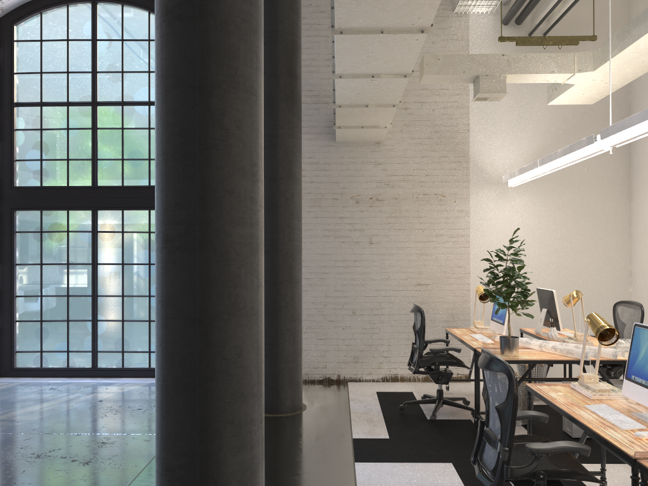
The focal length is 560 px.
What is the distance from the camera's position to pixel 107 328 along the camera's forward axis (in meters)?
7.41

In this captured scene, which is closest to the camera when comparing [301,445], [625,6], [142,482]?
[142,482]

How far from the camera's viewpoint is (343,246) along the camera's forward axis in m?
7.03

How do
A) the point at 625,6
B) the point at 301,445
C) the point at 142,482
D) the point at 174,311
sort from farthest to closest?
the point at 625,6 > the point at 301,445 > the point at 142,482 > the point at 174,311

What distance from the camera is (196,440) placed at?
8.27 feet

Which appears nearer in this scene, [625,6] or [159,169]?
[159,169]

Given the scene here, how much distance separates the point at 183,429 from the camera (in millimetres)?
2530

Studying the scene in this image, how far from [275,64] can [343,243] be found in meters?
2.37

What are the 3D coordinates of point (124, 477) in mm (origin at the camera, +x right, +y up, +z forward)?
(-1433, -1626, 4041)

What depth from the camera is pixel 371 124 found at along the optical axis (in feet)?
20.0

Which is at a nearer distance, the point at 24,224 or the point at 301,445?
the point at 301,445

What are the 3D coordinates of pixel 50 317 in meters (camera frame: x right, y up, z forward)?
(-3.61, -0.87, 7.43)

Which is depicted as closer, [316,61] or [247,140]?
[247,140]

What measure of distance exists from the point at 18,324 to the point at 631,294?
7875mm

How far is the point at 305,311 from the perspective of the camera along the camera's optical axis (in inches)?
277

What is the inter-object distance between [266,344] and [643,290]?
4515 millimetres

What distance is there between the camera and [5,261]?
7.38m

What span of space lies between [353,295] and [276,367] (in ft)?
5.75

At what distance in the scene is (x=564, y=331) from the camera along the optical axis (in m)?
6.17

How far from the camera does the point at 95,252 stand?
740cm

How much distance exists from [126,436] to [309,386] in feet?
7.94

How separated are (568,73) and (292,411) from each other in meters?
4.02

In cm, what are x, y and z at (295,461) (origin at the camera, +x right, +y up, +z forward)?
(-22, -162, 434)
